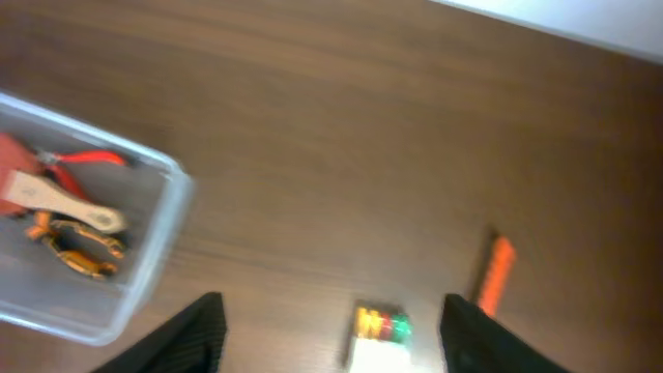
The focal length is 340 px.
What is the separation between the fingertips and the pale wooden handle at 33,192? Answer in mm. Return JSON. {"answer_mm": 419}
In the robot's wrist image, does the tool tip move up or down to aim at the container at 79,309? Return JSON. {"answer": "down"}
how much left or right till im lined up with the container at 79,309
Answer in mm. Return JSON. Count left as positive. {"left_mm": 292}
